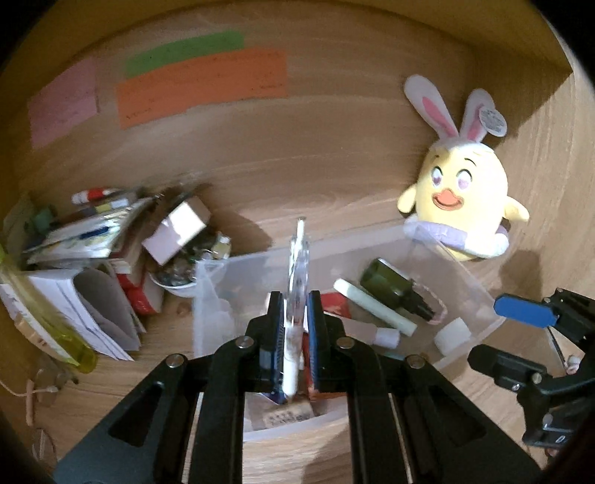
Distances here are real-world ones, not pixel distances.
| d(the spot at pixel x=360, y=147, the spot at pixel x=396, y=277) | 0.18 metres |
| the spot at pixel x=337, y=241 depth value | 0.23 metres |
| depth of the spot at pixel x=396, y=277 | 0.23 metres |
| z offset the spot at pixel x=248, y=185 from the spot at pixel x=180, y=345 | 0.07 metres |
